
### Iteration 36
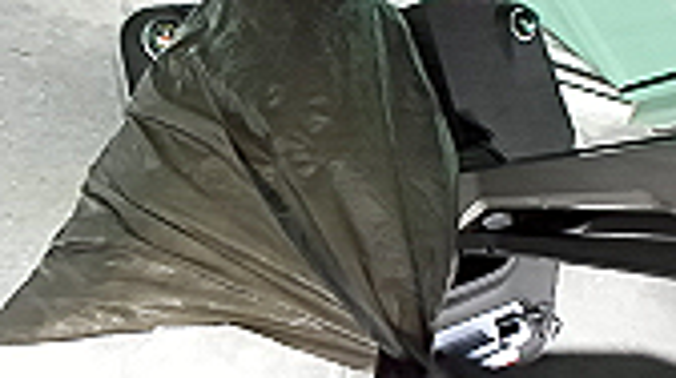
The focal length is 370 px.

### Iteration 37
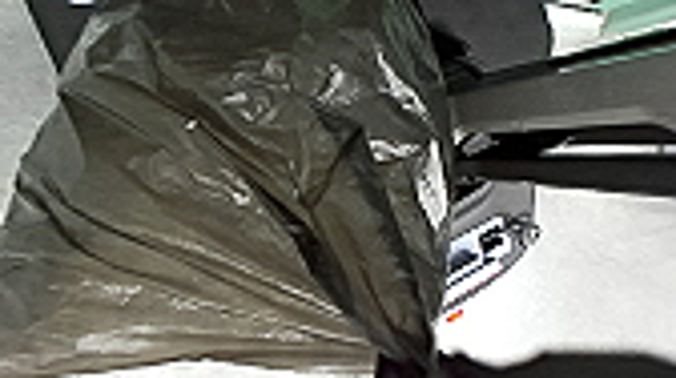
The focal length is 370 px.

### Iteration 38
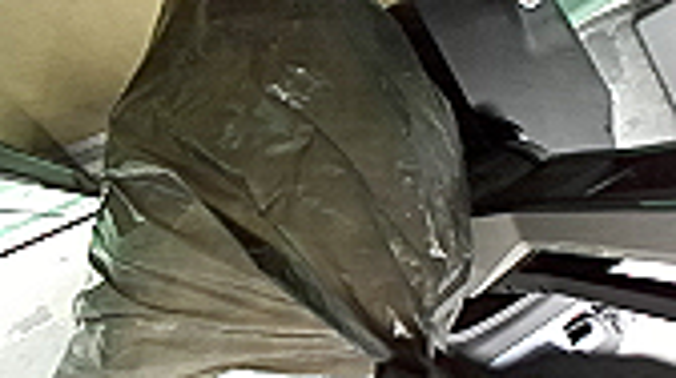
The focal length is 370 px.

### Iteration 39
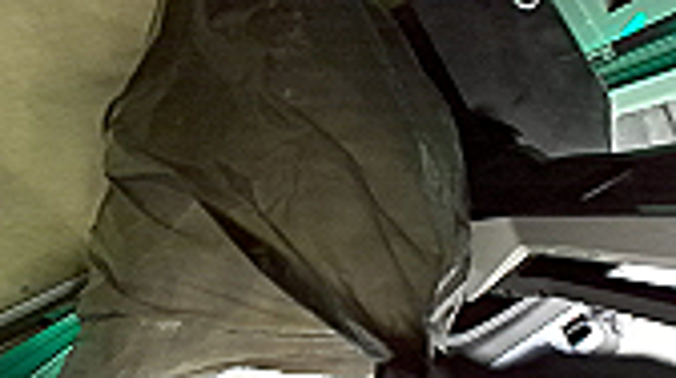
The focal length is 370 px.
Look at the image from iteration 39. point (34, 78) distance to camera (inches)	23.8
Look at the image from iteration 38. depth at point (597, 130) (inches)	20.9
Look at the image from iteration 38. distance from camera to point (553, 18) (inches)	21.7
